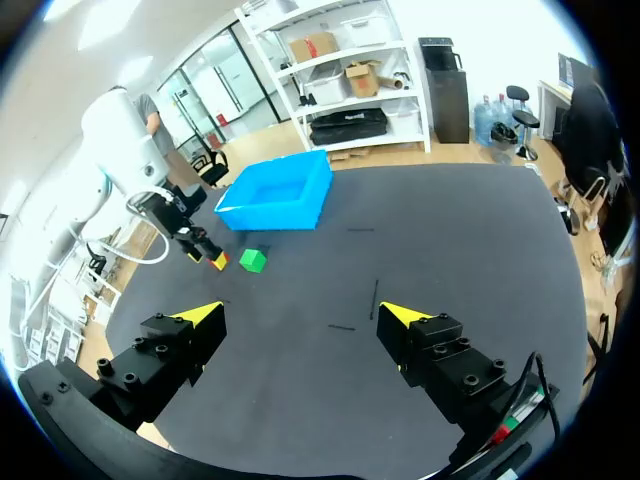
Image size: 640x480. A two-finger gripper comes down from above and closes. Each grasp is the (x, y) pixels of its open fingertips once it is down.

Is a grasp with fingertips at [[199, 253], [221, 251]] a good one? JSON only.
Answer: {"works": true}

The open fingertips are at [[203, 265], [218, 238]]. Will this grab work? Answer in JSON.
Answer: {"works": true}

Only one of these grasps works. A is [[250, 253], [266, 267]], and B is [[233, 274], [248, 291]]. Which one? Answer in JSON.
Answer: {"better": "A", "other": "misses"}

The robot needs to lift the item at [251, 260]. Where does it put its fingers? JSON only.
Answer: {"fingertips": [[242, 281], [269, 245]]}

